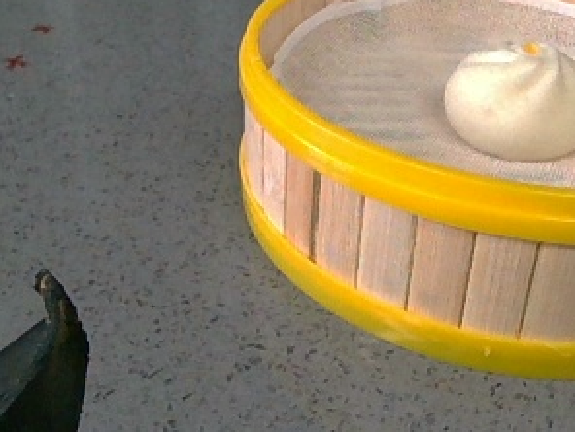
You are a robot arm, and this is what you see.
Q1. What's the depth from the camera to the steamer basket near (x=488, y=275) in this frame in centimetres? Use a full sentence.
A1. The steamer basket near (x=488, y=275) is at a depth of 22.0 cm.

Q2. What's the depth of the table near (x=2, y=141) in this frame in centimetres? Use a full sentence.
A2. The table near (x=2, y=141) is at a depth of 35.5 cm.

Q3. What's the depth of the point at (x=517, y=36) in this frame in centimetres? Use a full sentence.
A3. The point at (x=517, y=36) is at a depth of 37.5 cm.

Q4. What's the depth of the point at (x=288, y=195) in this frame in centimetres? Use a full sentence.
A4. The point at (x=288, y=195) is at a depth of 25.5 cm.

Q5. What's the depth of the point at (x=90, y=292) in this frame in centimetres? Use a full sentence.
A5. The point at (x=90, y=292) is at a depth of 27.0 cm.

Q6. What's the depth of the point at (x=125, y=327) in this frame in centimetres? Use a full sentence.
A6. The point at (x=125, y=327) is at a depth of 25.6 cm.

